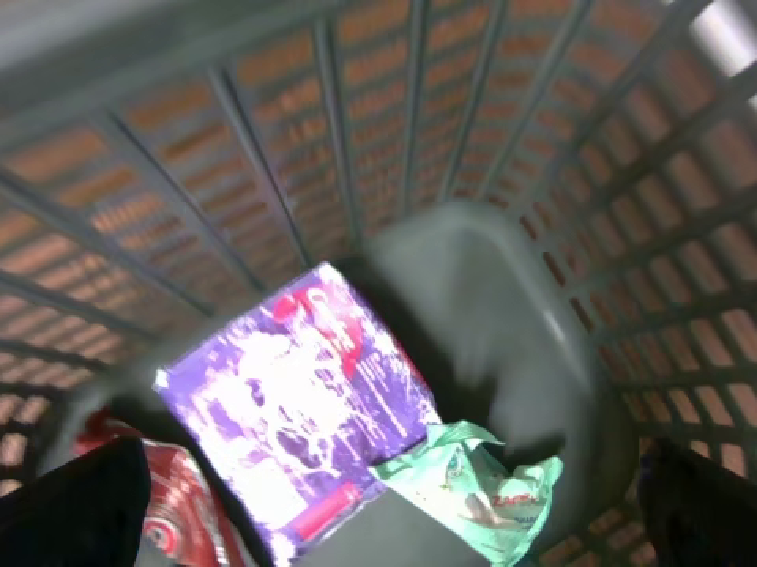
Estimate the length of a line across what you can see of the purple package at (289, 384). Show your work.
Actual span ≈ 12.4 cm
Endpoints: (241, 315), (369, 499)
Span in pixels = √((369 - 241)² + (499 - 315)²) = 224 px
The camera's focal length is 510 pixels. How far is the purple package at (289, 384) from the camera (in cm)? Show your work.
Depth = focal length · actual span / span in pixels = 510 · 12.4 / 224 = 28.2 cm
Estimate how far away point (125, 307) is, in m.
0.26
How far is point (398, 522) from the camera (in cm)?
32.8
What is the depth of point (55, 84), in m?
0.13
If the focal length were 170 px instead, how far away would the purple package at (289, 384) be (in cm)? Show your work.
Depth = focal length · actual span / span in pixels = 170 · 12.4 / 224 = 9.4 cm
